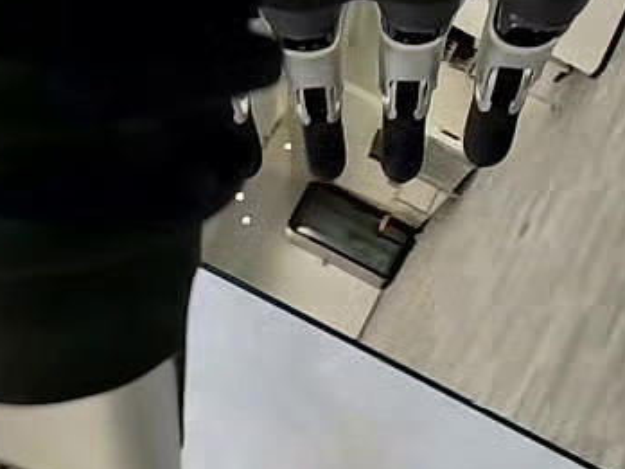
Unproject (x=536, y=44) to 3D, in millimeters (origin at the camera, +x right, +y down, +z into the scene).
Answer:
(61, -52, 159)

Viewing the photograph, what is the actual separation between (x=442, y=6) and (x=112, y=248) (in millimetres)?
75

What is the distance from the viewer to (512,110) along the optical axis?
0.666 ft

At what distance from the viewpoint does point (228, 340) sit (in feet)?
1.38

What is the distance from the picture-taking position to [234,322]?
425 mm

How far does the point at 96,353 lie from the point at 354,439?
370 millimetres

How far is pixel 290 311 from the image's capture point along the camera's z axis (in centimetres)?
42.6

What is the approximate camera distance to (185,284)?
0.07m

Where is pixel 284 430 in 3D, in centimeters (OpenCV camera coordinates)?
(-2.1, 14.3, 40.2)

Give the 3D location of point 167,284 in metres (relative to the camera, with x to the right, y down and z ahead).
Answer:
(-0.017, 0.006, 0.066)

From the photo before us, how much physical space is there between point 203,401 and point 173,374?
359 mm

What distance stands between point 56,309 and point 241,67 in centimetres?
3.1

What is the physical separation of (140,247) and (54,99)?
16 mm

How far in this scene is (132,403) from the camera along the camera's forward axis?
0.215 feet

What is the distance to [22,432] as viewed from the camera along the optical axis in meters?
0.06

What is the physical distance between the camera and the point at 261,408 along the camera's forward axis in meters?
0.41

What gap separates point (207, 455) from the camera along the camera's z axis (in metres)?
0.40
